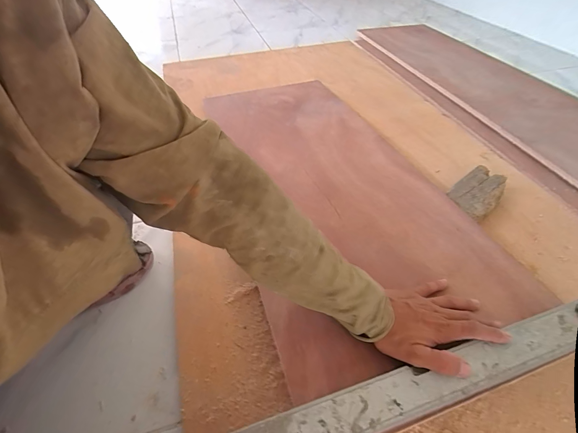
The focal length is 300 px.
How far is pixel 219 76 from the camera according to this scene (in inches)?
52.24

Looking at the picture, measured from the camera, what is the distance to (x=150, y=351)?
0.475 m

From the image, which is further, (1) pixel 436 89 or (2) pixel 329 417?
(1) pixel 436 89

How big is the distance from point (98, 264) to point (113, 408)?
0.305 m

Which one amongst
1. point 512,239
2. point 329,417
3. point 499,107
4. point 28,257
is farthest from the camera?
point 499,107

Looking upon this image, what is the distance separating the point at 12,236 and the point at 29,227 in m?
0.013

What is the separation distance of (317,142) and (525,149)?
1.875 feet

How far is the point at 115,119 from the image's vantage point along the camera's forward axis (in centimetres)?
19.7

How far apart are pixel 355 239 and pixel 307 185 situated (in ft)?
0.577

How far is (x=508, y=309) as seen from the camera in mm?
429

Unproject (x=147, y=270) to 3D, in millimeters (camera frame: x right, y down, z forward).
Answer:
(-262, 101, 561)

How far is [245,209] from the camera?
279 millimetres

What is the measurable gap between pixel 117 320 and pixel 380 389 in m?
0.431

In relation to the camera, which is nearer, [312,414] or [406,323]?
[312,414]

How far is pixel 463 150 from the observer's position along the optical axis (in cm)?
84.4

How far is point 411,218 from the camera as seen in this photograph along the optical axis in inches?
22.27

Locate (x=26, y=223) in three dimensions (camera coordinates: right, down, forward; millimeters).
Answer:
(-173, 5, 200)

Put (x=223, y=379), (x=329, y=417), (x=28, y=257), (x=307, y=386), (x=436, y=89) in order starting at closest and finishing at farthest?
(x=28, y=257), (x=329, y=417), (x=307, y=386), (x=223, y=379), (x=436, y=89)

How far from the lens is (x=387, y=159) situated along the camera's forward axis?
0.719 meters

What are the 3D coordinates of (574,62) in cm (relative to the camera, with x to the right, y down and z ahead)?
(126.8, -68.6, 134.4)

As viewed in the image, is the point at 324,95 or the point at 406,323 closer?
the point at 406,323

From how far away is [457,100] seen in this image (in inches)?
41.50

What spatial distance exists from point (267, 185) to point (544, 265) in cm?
58.6
